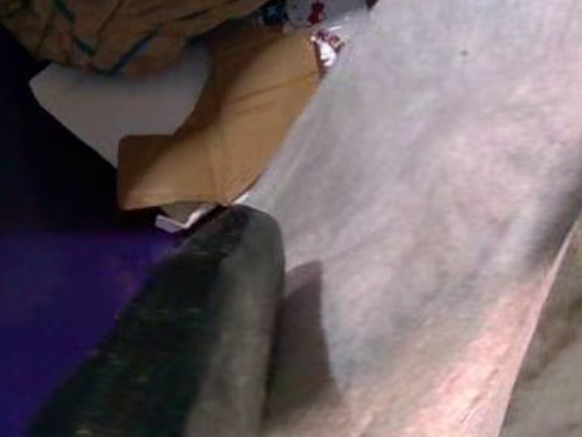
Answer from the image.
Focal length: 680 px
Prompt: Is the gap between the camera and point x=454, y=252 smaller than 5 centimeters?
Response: no

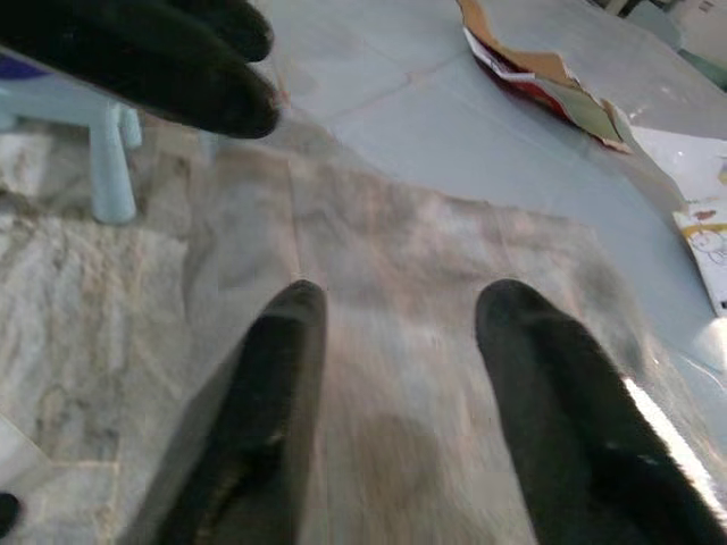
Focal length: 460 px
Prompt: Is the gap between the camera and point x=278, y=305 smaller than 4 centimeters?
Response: no

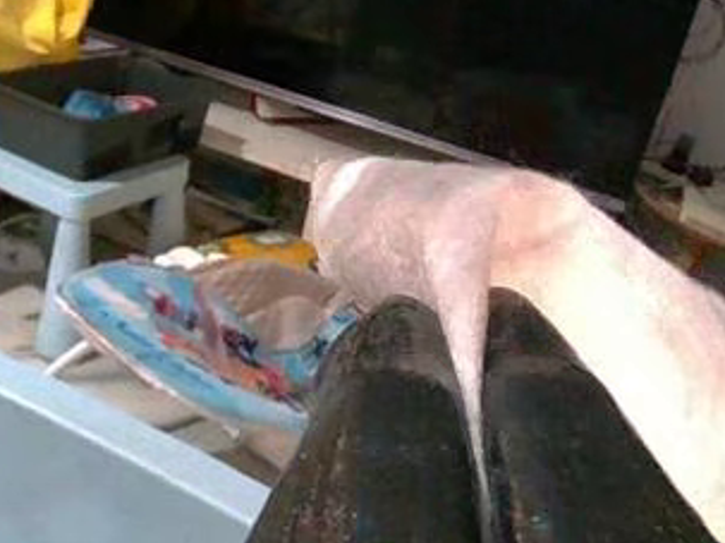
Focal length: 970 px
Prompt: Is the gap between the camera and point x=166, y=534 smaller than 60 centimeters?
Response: yes

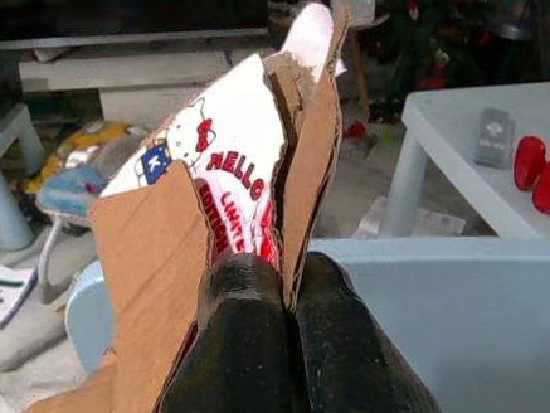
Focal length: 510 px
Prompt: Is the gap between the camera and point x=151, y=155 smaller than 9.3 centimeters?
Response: no

